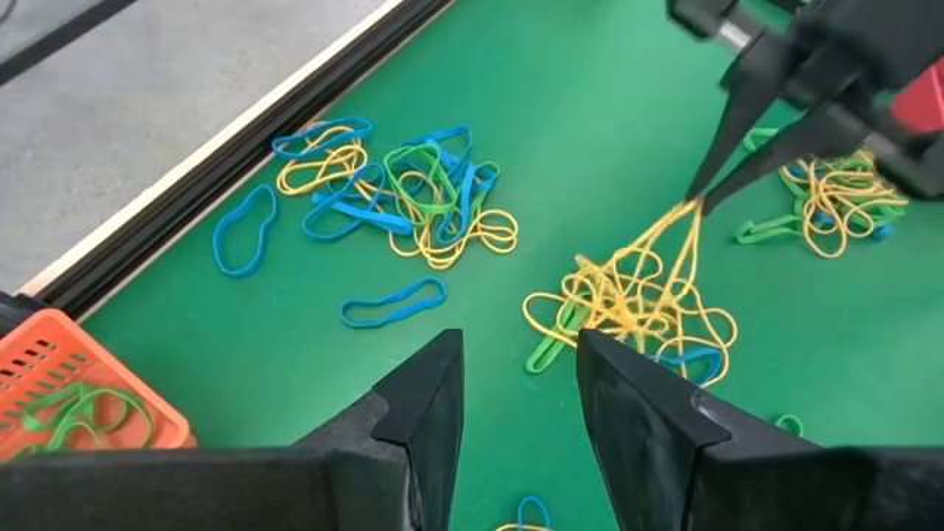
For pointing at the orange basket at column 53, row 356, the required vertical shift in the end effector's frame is down.
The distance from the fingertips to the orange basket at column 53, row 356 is 31 centimeters.
